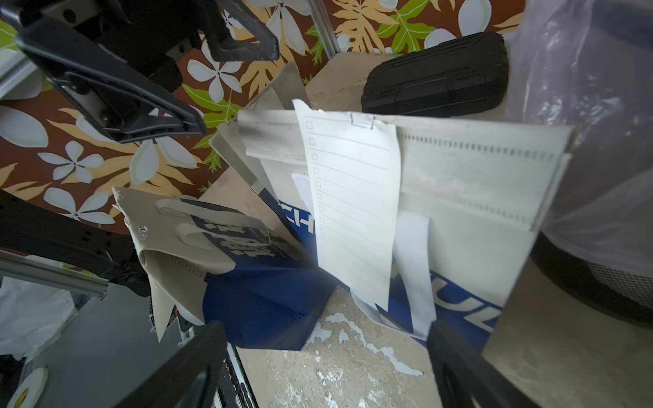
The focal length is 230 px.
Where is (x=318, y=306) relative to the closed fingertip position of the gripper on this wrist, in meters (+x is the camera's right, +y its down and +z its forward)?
(-0.010, 0.092, 0.245)

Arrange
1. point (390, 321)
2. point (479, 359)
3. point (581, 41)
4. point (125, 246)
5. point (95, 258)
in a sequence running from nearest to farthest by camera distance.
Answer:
point (479, 359), point (581, 41), point (390, 321), point (95, 258), point (125, 246)

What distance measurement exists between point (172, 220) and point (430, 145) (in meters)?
0.276

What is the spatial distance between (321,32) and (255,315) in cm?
84.3

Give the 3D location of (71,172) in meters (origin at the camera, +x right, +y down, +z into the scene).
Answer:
(-0.607, -0.069, 0.545)

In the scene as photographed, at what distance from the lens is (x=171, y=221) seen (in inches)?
10.06

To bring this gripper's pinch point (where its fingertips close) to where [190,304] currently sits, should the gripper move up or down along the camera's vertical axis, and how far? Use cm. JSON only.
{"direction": "down", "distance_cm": 3.3}

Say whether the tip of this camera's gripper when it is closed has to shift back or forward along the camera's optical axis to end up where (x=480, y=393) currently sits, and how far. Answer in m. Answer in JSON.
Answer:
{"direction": "back", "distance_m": 0.031}

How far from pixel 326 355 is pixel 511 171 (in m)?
0.330

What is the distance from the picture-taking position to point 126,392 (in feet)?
1.467

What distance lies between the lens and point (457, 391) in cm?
7.9

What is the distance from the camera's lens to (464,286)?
0.124m

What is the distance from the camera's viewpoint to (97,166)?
571 millimetres

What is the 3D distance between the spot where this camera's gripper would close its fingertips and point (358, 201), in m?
0.075

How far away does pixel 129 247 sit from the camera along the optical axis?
0.418 metres

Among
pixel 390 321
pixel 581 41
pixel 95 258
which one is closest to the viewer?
pixel 581 41

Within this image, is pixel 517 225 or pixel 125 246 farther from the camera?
pixel 125 246

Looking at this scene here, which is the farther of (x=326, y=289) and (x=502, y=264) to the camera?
(x=326, y=289)

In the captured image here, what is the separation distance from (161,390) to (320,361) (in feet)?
1.022

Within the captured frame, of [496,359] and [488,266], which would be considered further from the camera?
[496,359]

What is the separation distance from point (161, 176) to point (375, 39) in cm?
73.6

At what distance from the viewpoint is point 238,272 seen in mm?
238

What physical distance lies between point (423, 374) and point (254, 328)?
0.203 metres

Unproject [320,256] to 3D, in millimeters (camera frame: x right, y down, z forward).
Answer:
(-4, 44, 205)

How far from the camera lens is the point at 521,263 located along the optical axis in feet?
0.312

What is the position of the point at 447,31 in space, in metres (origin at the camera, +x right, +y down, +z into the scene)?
(0.280, -0.367, 0.522)

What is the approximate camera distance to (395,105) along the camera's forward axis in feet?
1.442
